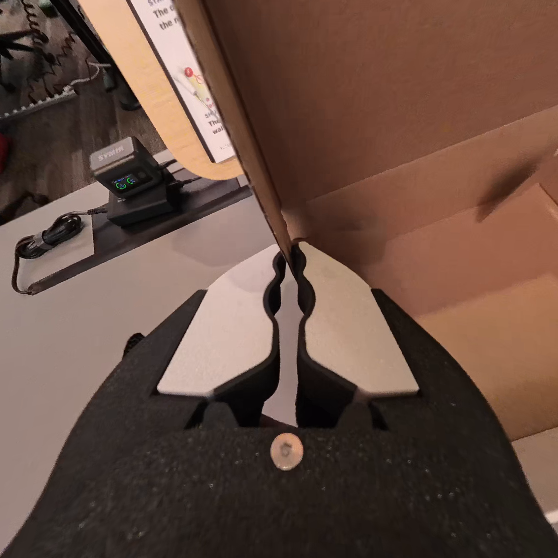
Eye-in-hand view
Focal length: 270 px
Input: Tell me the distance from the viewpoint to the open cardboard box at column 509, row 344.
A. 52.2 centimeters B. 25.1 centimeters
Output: B
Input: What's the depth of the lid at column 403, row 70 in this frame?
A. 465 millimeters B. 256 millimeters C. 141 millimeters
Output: C
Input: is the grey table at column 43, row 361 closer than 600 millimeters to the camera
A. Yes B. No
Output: A
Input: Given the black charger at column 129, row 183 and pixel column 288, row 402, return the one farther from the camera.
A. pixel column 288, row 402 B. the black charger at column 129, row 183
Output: B
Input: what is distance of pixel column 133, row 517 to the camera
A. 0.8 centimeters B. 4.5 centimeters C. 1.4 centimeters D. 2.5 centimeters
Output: B
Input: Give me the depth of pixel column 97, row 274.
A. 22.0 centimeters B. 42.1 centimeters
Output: B
